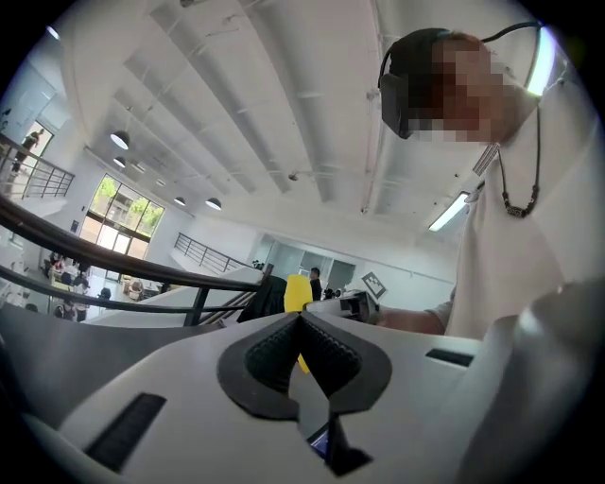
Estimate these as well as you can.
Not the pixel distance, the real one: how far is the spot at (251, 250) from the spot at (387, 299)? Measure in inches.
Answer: 152.9 in
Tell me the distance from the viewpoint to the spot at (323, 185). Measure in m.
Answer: 3.308 m
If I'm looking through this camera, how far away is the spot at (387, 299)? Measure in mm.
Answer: 2755 mm
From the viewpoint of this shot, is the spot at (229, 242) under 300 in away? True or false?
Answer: true
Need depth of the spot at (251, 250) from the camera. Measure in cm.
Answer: 428.6 cm
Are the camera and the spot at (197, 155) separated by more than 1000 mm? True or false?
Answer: true
